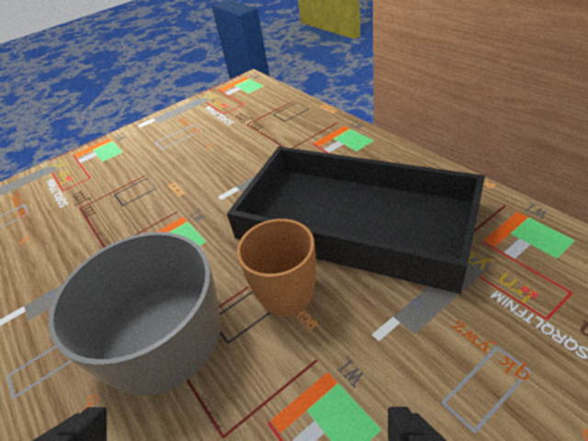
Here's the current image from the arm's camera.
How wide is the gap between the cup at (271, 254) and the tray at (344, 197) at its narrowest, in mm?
roughly 19 millimeters
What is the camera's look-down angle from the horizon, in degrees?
roughly 43°
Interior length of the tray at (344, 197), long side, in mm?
roughly 236 millimeters
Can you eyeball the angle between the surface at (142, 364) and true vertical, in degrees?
roughly 4°
